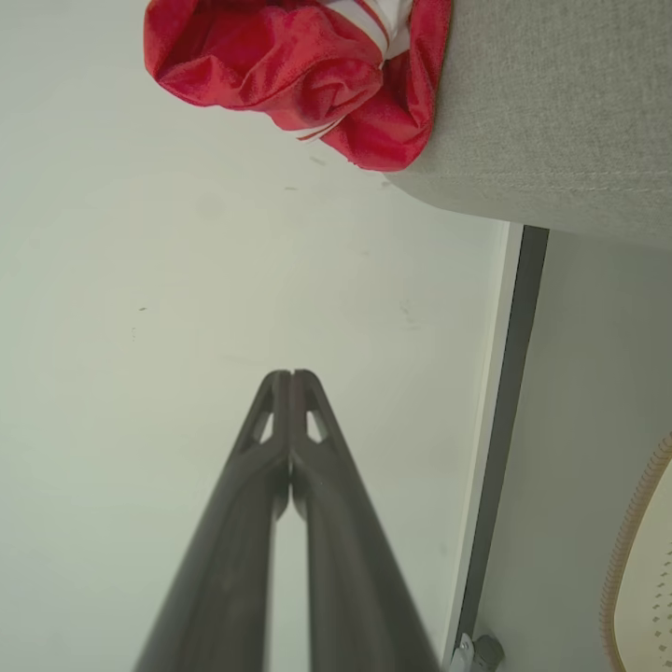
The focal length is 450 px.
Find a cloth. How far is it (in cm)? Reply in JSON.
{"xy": [286, 59], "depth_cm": 20.3}
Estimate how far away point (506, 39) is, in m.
0.191
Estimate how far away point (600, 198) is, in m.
0.198
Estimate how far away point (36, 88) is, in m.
0.503
